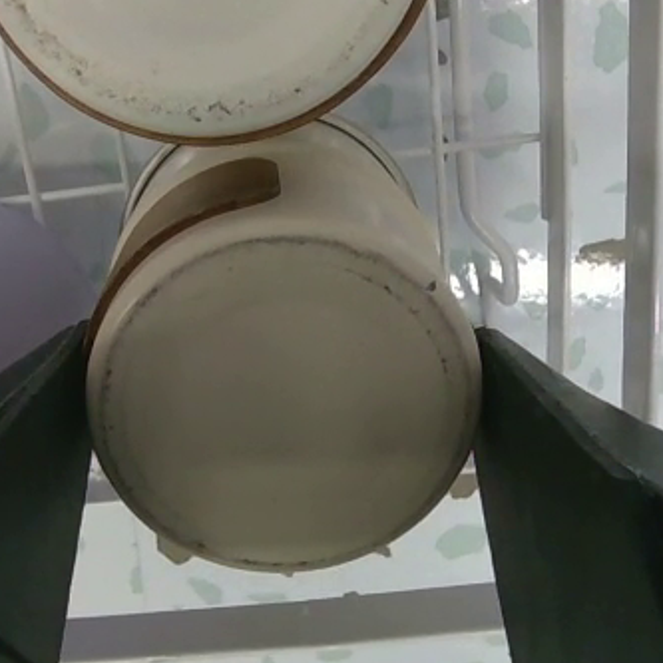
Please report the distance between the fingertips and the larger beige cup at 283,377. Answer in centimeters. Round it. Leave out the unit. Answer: 3
